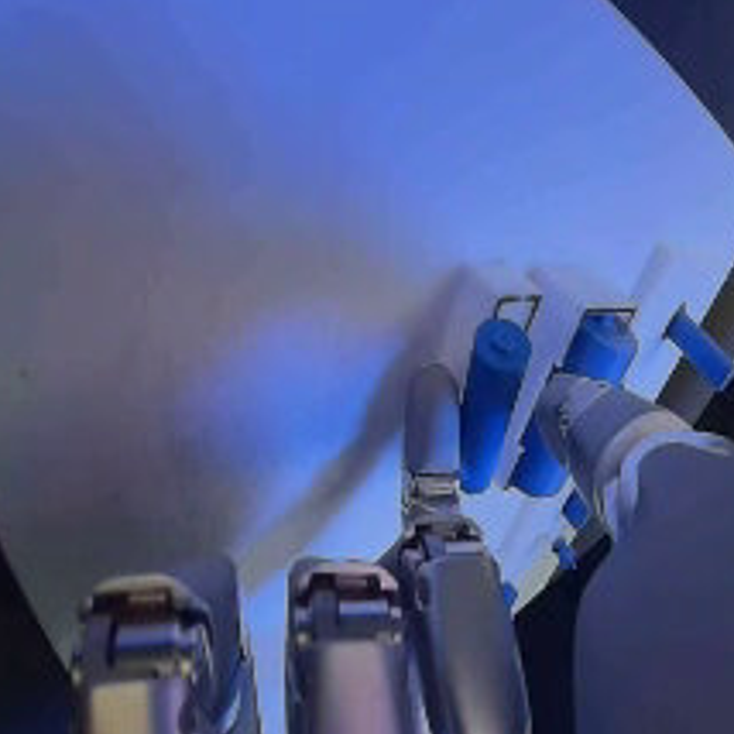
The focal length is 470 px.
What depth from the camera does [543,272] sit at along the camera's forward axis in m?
0.136

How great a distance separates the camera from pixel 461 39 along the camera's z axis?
0.086 m

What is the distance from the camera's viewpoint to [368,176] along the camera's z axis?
0.092m

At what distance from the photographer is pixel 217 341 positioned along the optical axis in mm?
91

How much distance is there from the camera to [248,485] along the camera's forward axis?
113 mm

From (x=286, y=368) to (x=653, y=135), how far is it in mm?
130

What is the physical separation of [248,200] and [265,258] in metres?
0.010

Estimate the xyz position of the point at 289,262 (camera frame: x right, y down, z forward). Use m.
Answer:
(-0.015, -0.016, 0.092)

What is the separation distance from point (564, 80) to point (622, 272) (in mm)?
87

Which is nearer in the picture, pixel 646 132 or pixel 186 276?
pixel 186 276

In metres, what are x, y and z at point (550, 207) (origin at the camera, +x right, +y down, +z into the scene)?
(0.049, -0.038, 0.125)

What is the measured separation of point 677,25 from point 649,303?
0.113 metres

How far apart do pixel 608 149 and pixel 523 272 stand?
0.041 metres

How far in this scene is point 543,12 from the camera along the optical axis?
3.59 inches

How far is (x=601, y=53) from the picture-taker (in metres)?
0.105

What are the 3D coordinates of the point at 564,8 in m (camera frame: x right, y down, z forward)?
(0.039, -0.069, 0.093)

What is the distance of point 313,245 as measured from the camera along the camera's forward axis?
0.093m

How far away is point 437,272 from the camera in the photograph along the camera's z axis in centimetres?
11.6

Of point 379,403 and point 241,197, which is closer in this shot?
point 241,197

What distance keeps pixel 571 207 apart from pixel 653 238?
6.6 centimetres

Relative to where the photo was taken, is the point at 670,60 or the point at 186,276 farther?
the point at 670,60
